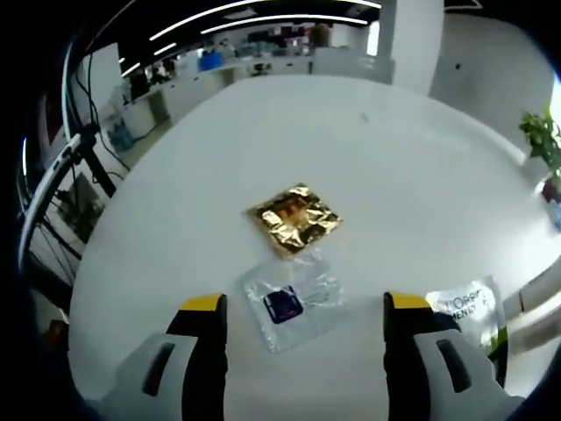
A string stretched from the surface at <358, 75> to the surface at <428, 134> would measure 751 mm.
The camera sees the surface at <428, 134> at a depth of 302 mm.
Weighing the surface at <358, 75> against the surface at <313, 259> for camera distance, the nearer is the surface at <313, 259>.
